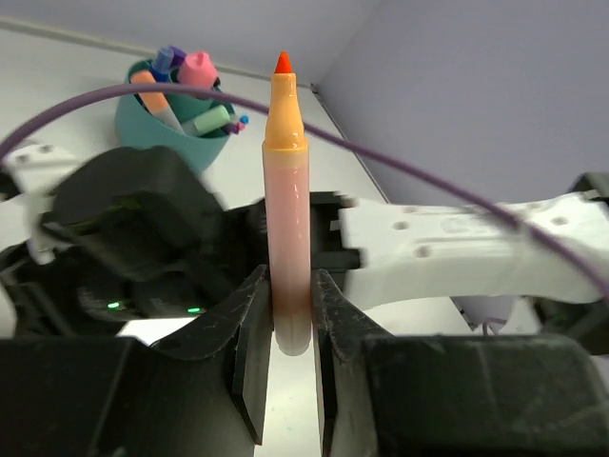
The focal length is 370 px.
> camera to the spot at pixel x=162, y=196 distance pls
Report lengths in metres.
0.177
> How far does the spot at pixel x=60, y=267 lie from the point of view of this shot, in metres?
0.252
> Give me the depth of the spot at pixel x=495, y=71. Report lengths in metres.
0.712
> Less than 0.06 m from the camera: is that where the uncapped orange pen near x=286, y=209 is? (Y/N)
N
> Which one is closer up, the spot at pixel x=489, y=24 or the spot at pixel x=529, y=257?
spot at pixel x=529, y=257
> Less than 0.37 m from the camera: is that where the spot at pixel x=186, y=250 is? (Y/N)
Y
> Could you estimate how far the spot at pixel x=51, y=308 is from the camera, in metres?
0.248
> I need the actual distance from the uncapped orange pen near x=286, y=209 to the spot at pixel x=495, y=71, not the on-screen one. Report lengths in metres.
0.767
